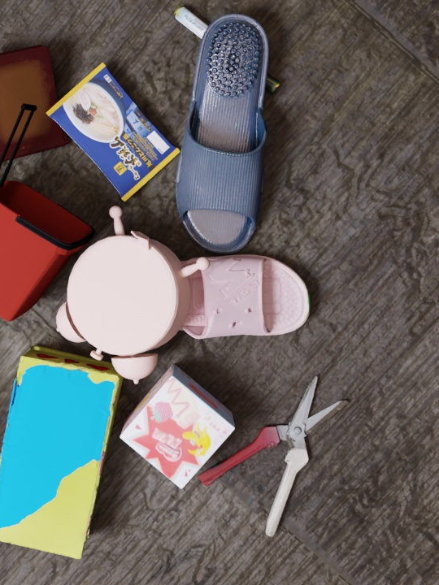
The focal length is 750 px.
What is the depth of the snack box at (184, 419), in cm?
85.5
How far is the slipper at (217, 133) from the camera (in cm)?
81.8
